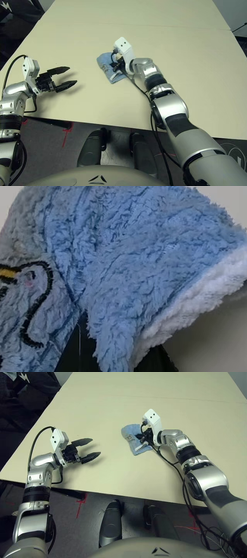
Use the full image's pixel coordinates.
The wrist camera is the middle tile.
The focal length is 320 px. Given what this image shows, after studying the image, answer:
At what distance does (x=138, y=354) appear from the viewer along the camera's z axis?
9.0 cm

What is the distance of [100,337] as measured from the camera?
0.09 metres

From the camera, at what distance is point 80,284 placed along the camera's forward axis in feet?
0.37

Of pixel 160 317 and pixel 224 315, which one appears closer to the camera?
pixel 160 317

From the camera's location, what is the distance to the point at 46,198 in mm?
126

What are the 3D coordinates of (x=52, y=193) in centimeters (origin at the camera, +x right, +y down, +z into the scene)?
(-2.8, -3.4, 12.6)

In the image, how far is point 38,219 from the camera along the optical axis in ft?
0.41

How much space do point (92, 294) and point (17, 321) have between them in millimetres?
27

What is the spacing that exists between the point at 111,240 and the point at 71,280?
0.067 feet

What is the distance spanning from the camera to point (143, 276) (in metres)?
0.10

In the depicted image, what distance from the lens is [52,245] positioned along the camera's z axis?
11.8cm

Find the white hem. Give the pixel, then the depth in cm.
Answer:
[209,290], 9.8 cm

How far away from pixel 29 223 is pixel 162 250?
0.178 feet

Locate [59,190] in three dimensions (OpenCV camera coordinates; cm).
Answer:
(-2.5, -3.5, 12.6)

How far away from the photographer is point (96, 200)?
122mm
